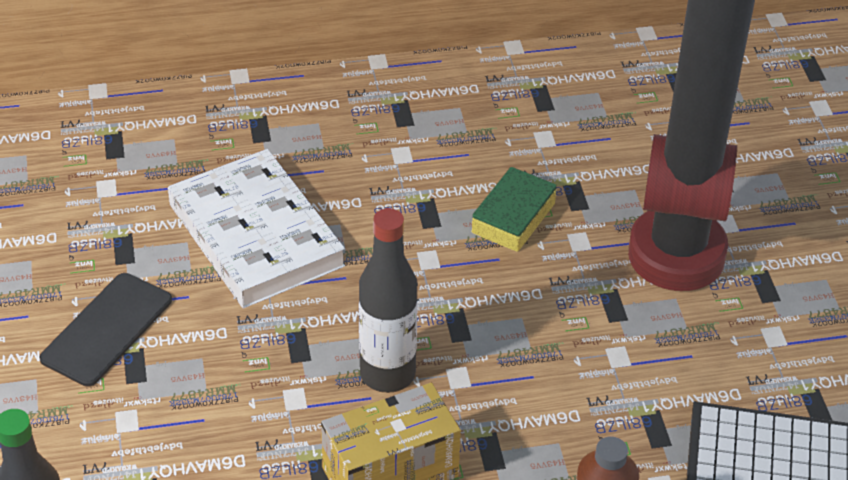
Say the depth of the book @ (256, 228). Reply in plain English.
Close to 204 cm.
Say the depth of the phone @ (105, 329). Reply in plain English.
Close to 196 cm.
Say the depth of the sponge @ (514, 208). Reply in plain English.
Close to 207 cm.
Say the depth of point (845, 268). Reply in plain English.
Close to 206 cm.
Say the depth of the box @ (393, 439). Reply in plain English.
Close to 178 cm.
Say the depth of point (348, 445). Reply in plain English.
Close to 177 cm.
For this photo, is point (660, 122) or point (360, 359) closer to the camera? Reply in plain English.
I'd say point (360, 359).
I want to know how far the phone @ (105, 329) is from the box @ (393, 439). Reply in plain English.
roughly 38 cm
